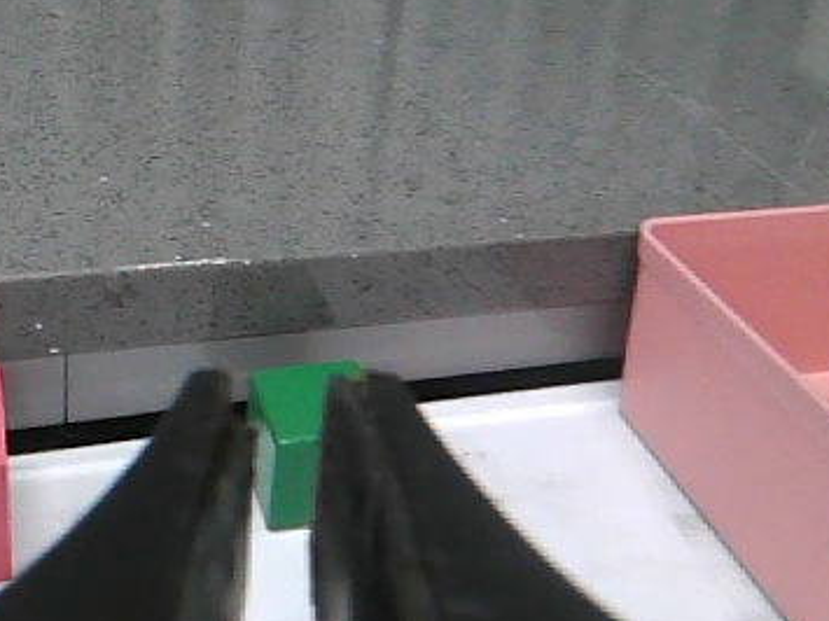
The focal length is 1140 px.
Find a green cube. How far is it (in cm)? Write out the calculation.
Position in the image: (286, 407)
Opposite edges: (304, 365), (304, 524)
Apparent size = 524 - 365 = 159 px
Actual size: about 6.5 cm
Depth = focal length * actual size / apparent size = 1140 * 6.5 / 159 = 46.6 cm
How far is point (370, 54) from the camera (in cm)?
70.6
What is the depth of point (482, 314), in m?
0.536
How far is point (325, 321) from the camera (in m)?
0.514
